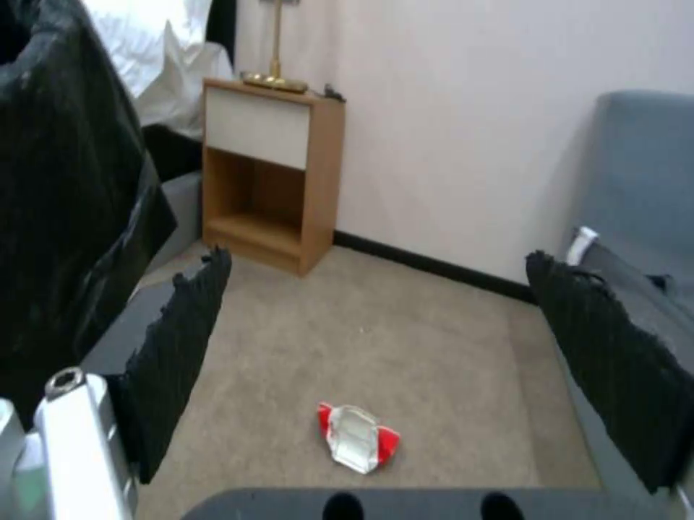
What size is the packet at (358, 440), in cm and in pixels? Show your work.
Real size ≈ 14.2 cm
Opposite edges: (318, 420), (391, 457)
Size in the image = √((391 − 318)² + (457 − 420)²) = 82 px
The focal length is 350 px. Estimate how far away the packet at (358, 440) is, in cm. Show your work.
Distance = focal length × real size ÷ size in the image = 350 × 14.2 ÷ 82 = 60.6 cm
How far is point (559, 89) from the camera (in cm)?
113.2
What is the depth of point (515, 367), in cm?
95.3
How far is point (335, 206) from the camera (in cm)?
141.4
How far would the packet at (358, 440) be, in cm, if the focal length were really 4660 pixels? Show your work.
Distance = focal length × real size ÷ size in the image = 4660 × 14.2 ÷ 82 = 807.0 cm
